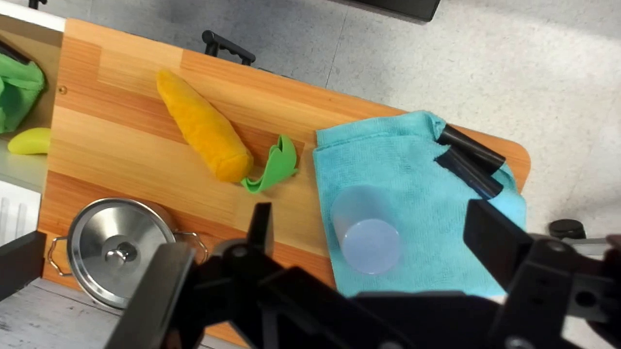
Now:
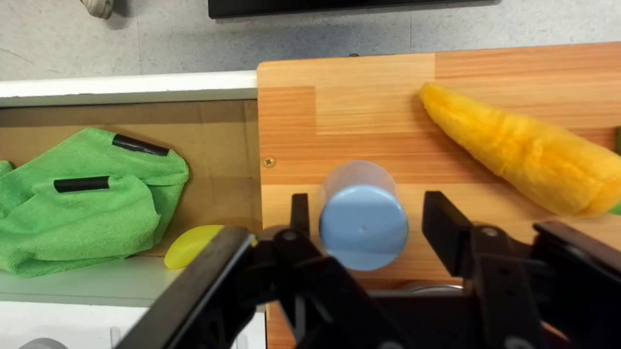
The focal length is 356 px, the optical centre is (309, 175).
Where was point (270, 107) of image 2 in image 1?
[70, 52]
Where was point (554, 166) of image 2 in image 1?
[201, 144]
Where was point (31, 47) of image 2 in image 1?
out of view
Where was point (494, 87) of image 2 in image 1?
[215, 85]
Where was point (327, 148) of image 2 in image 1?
[103, 93]
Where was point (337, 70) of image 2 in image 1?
[119, 39]
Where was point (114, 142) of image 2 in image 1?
out of view
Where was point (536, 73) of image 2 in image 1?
[242, 84]
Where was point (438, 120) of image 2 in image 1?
[158, 95]
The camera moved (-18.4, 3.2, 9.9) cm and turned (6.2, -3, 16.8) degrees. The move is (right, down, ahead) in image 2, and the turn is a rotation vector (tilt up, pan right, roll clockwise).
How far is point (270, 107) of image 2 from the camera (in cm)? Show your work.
Match in image 1: (70, 52)
Lens distortion: small
Without the rotation = (70, 52) rotated by (-6.2, 3, -16.8) degrees = (82, 163)
Shift in x = 82 - 270 = -188 px
Pixels from centre = 82 - 309 = -227 px
Depth = (focal length × move right - pixels from centre × move ahead) / shift = (356 × (-18.4) - (-227) × 9.9) / (-188) = (-6550.4 - (-2247.3)) / (-188) = -4303.1 / (-188) = 22.9 cm
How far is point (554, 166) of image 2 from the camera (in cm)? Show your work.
Match in image 1: (201, 144)
Lens distortion: small
Without the rotation = (201, 144) rotated by (-6.2, 3, -16.8) degrees = (222, 212)
Shift in x = 222 - 554 = -332 px
Pixels from centre = 222 - 309 = -87 px
Depth = (focal length × move right - pixels from centre × move ahead) / shift = (356 × (-18.4) - (-87) × 9.9) / (-332) = (-6550.4 - (-861.3)) / (-332) = -5689.1 / (-332) = 17.1 cm
